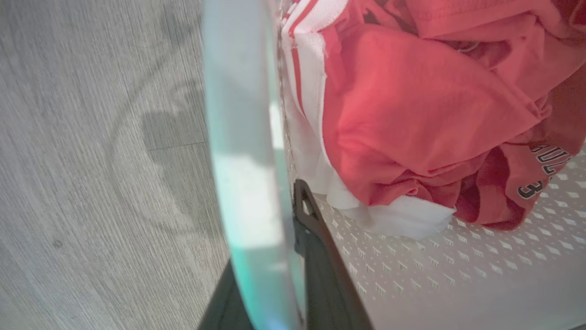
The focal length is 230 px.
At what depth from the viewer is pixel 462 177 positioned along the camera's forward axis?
0.17m

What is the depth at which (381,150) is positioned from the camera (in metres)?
0.15

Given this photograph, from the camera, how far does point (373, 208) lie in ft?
0.56

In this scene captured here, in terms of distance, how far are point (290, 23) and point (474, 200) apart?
19.1cm

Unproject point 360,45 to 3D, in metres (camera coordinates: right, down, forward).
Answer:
(0.043, -0.070, 0.139)

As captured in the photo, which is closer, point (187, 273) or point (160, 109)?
point (160, 109)

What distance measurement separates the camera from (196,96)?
187mm

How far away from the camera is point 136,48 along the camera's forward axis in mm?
171

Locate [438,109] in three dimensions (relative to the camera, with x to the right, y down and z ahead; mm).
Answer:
(95, -32, 144)

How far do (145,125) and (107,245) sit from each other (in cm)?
13.9

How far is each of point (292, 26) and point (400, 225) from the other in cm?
15.6

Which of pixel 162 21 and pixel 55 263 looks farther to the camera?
pixel 55 263

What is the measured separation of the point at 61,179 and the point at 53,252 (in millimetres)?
91

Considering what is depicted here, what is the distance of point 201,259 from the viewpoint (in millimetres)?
241

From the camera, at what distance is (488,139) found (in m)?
0.14

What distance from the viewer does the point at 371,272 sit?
14.8 cm

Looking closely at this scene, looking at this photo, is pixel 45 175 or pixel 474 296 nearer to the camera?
pixel 474 296
